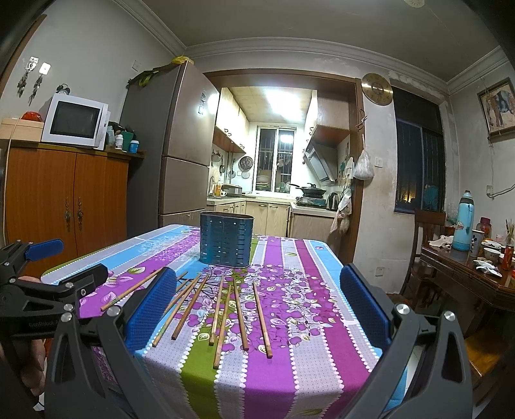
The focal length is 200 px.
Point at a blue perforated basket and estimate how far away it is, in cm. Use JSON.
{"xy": [226, 234], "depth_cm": 51.9}
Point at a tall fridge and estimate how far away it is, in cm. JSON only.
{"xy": [170, 114], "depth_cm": 103.0}
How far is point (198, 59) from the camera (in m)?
1.623
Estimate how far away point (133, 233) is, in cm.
115.3
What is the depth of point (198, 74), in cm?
113.1
